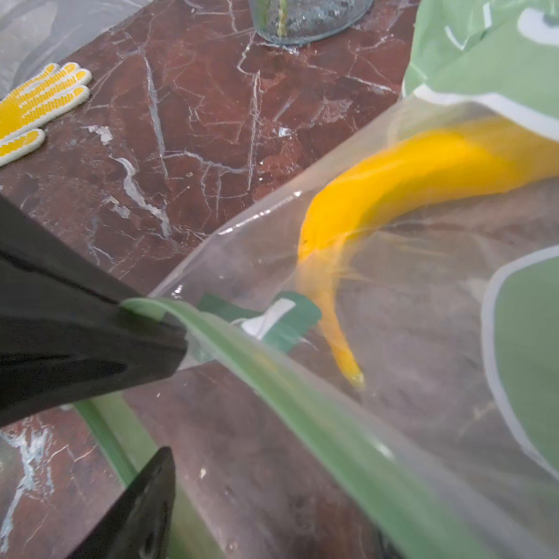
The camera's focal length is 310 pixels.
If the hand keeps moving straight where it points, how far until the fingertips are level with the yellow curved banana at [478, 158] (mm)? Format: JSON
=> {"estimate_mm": 81}
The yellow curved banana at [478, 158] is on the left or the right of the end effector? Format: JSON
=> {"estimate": "right"}
